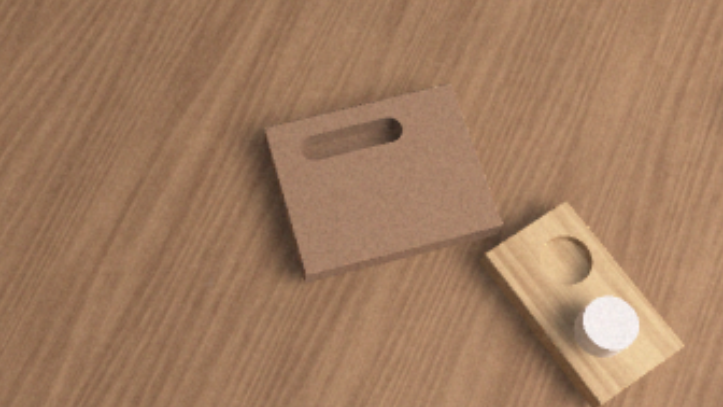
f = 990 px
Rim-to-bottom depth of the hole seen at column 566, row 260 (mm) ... 5 mm
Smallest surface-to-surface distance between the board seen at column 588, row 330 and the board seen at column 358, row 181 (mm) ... 6 mm
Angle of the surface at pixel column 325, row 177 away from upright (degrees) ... 90 degrees
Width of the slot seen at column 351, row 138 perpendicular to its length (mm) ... 12 mm
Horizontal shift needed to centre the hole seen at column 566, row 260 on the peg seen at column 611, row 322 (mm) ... 31 mm
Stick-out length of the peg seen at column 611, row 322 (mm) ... 13 mm
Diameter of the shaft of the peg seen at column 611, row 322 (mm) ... 21 mm
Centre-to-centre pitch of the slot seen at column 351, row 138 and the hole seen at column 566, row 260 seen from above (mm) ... 100 mm
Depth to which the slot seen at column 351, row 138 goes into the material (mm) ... 10 mm
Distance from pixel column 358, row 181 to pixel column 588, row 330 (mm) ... 108 mm
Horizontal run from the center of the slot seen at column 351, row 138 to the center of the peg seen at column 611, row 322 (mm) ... 126 mm
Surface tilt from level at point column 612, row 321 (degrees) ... 0 degrees
